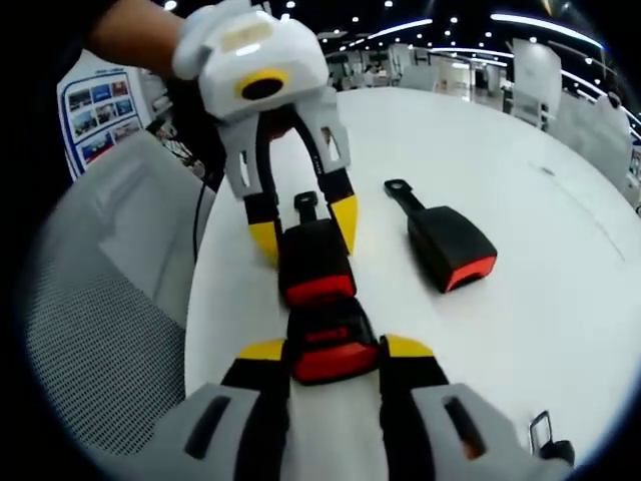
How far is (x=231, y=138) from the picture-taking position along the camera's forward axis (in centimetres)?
13.1

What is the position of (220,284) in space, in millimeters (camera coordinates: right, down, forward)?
(-103, 37, 181)

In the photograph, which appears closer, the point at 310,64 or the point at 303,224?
the point at 310,64

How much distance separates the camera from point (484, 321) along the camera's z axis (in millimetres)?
112

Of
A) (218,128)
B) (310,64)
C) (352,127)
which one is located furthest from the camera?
(352,127)

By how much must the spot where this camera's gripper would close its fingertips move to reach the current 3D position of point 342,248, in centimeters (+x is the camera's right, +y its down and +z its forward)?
(0.6, -6.0, 2.7)

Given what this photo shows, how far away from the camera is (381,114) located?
1.734ft

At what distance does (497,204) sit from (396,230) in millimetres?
142

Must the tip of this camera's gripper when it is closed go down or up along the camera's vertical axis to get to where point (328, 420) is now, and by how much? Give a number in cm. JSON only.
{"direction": "down", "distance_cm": 4.1}

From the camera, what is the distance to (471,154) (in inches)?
11.22

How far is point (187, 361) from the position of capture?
0.418 ft

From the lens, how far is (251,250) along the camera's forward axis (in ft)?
0.680

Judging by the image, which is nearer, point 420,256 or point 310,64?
point 310,64

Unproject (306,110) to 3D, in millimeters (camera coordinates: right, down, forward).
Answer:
(-15, -96, 129)

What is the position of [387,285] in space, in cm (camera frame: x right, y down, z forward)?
(4.4, 3.0, 15.2)

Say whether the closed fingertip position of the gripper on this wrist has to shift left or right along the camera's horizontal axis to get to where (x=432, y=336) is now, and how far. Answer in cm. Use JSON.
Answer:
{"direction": "right", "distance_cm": 6.4}

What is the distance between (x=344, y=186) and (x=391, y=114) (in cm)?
53.1

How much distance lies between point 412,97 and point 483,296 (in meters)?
1.070

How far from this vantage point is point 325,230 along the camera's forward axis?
0.543 feet

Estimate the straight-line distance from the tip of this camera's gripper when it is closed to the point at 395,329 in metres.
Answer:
0.040

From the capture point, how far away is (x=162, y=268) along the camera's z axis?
0.641ft

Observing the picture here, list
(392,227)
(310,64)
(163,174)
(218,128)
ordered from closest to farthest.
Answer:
(310,64) < (218,128) < (392,227) < (163,174)

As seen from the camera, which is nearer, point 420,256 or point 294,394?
point 294,394

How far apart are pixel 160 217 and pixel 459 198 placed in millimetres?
378

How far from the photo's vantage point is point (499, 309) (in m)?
0.114

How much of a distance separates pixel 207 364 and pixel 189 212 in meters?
0.233

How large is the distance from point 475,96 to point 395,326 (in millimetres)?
6139
